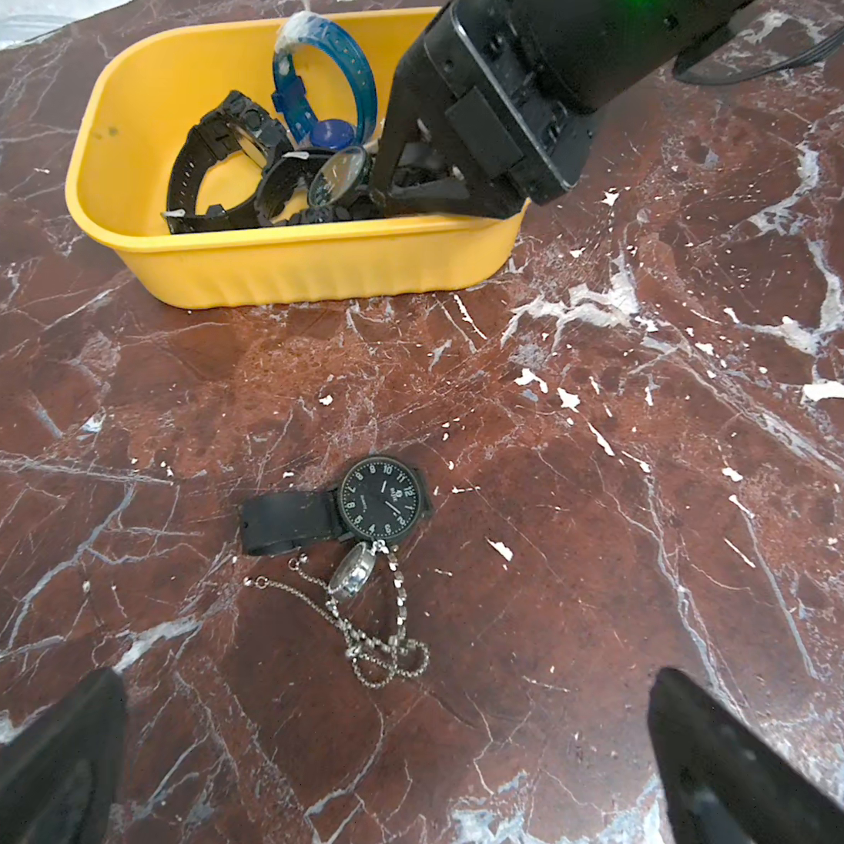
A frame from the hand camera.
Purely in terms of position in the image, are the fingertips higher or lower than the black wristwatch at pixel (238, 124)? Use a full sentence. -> In the image, the fingertips appear lower than the black wristwatch at pixel (238, 124).
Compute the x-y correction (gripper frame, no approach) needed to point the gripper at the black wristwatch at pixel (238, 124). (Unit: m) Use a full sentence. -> The alignment correction needed for the black wristwatch at pixel (238, 124) in the tool frame is 0.088 meters to the left and 0.088 meters up.
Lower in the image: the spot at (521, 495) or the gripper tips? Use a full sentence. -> The gripper tips are lower in the image.
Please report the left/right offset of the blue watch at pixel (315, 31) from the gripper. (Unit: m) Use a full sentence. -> I need to move sideways to line up with the blue watch at pixel (315, 31), and the move is 0.042 meters to the left.
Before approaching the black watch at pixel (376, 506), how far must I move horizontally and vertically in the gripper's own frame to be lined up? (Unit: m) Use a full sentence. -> To line the gripper up with the black watch at pixel (376, 506) in its own frame, it should move 0.007 meters to the left and 0.059 meters down.
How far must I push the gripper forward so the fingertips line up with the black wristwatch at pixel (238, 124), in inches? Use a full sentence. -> Along where the gripper points, the separation between its tips and the black wristwatch at pixel (238, 124) is 10.7 inches.
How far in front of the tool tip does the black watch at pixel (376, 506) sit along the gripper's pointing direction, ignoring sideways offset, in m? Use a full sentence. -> Measured along the approach axis, the fingertips are short of the black watch at pixel (376, 506) by 0.131 meters.
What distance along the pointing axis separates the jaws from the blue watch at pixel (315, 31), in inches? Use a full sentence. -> The approach depth from the fingertips to the blue watch at pixel (315, 31) is about 11.0 inches.
